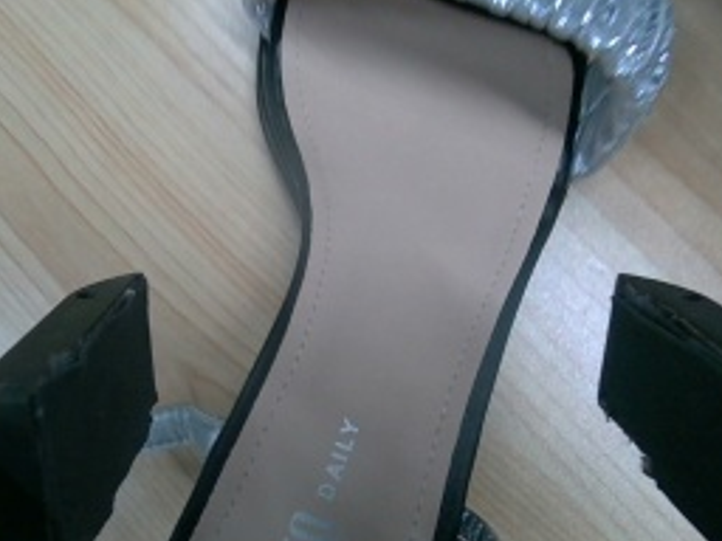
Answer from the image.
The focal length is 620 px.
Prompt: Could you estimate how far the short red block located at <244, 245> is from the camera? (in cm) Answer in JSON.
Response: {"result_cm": null}

Prompt: Where in the image can you see the table? Answer in JSON.
Response: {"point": [717, 235]}

